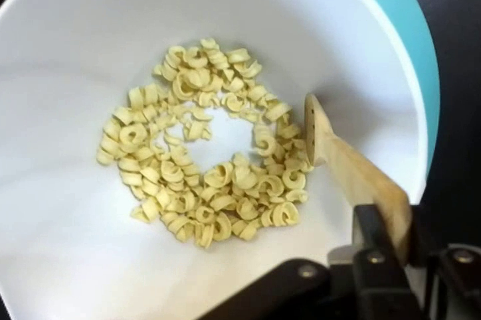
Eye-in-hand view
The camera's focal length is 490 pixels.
Which is closest to the camera between the white bowl seen at (104, 285) and the pasta seen at (213, 206)?

The white bowl

Verify: width of the pasta seen at (213, 206) > 110 mm? True or false?

True

So how far away from us is the wooden spoon seen at (370, 187) in this picture in millimeters?

174 mm

